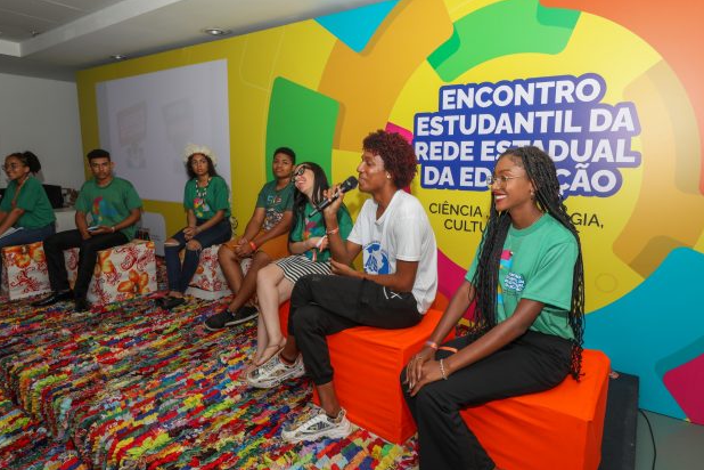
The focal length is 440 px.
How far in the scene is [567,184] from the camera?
254 cm

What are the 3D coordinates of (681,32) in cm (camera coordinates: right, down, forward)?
(162, -100, 216)

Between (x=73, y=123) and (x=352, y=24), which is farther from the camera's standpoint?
(x=73, y=123)

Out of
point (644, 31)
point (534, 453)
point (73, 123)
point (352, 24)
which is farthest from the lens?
point (73, 123)

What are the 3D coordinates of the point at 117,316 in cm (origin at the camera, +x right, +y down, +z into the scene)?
(-191, 66, 365)

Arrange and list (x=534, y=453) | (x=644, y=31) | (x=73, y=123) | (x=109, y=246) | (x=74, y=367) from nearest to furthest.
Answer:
(x=534, y=453) < (x=644, y=31) < (x=74, y=367) < (x=109, y=246) < (x=73, y=123)

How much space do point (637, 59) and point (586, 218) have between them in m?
0.86

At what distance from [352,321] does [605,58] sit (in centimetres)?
193

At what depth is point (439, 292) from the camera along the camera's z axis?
315 centimetres

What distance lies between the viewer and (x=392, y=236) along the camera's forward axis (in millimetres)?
2209

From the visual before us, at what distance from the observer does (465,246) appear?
2.96 meters

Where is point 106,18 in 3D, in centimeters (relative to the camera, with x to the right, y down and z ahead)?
(-221, -195, 397)

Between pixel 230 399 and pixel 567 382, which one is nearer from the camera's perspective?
pixel 567 382

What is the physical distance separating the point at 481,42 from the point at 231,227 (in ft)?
9.14

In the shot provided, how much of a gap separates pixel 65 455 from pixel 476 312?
207 cm

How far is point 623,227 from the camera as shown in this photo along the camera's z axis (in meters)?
2.41

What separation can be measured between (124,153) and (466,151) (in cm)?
442

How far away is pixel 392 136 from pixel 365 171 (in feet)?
0.79

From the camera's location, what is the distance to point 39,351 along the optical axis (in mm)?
2997

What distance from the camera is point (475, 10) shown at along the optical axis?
2.71 m

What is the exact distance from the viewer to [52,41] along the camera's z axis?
182 inches

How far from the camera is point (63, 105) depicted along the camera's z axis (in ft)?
21.3

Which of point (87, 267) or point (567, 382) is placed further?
point (87, 267)
